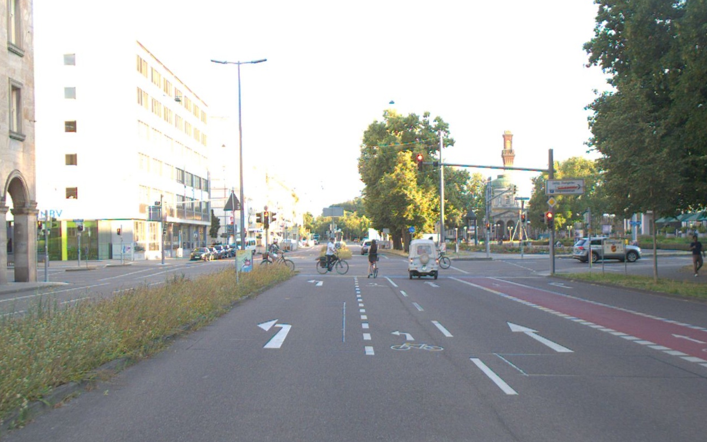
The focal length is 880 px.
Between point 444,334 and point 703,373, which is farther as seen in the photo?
point 444,334

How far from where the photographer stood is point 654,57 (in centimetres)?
3592

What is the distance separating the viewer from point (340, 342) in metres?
13.9

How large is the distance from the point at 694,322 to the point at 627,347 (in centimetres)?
515

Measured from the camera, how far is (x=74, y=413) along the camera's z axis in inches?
314

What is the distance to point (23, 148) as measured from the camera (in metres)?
42.2

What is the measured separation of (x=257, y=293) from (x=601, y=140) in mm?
21610

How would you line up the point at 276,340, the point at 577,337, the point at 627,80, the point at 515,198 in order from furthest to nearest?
1. the point at 515,198
2. the point at 627,80
3. the point at 577,337
4. the point at 276,340

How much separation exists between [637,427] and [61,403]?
5.29 metres

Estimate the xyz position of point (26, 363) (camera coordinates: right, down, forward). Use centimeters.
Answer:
(-315, 131, 843)

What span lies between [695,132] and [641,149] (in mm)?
2311

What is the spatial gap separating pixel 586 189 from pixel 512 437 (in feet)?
134

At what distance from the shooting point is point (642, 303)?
23.5m

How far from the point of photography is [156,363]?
11.3 metres

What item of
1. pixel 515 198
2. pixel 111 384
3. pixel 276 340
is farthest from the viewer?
pixel 515 198

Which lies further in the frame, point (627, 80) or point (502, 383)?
point (627, 80)

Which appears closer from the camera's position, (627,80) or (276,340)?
(276,340)

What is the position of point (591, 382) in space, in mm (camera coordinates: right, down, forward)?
(2722, 1755, 10125)

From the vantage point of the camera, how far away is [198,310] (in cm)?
1699

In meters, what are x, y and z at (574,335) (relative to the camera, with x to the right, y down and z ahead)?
(3.81, 1.88, 15.26)

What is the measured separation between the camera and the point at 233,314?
1893 centimetres

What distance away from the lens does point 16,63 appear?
1639 inches

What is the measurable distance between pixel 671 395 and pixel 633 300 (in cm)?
1604
